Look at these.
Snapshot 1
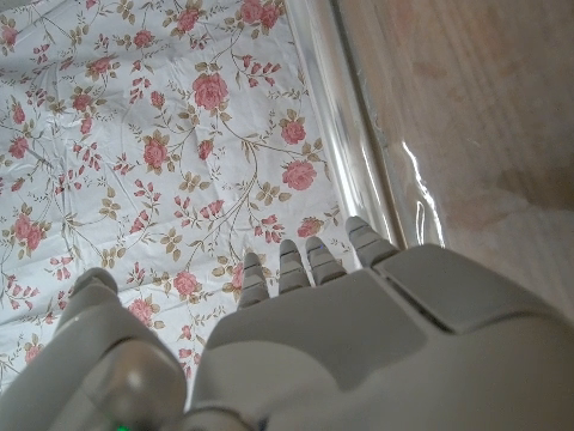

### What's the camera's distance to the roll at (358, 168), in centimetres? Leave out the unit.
26.7

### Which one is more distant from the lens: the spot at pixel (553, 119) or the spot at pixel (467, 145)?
spot at pixel (467, 145)

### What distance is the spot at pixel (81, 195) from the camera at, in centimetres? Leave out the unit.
57.1

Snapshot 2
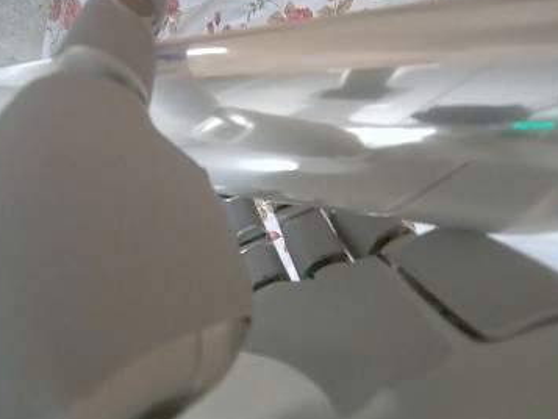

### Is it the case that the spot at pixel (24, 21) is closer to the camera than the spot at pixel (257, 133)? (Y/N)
N.

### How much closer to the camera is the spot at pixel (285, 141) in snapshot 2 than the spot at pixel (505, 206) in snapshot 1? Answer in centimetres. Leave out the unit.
4.2

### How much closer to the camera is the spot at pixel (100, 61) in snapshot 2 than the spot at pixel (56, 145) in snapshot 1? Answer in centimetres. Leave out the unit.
53.5

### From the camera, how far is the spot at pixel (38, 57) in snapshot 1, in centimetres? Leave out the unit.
67.0

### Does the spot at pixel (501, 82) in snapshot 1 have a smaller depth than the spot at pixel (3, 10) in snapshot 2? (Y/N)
Y.

